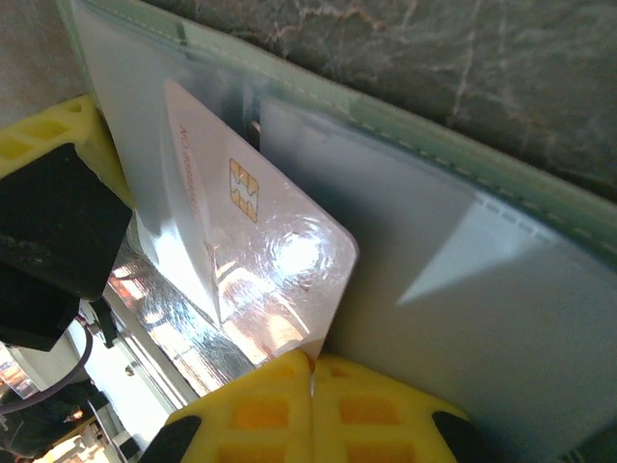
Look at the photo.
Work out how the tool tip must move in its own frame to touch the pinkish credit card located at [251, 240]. left by 15 millimetres, then up by 32 millimetres, then forward by 9 millimetres
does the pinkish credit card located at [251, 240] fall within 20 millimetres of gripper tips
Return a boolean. false
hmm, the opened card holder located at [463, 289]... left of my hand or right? right
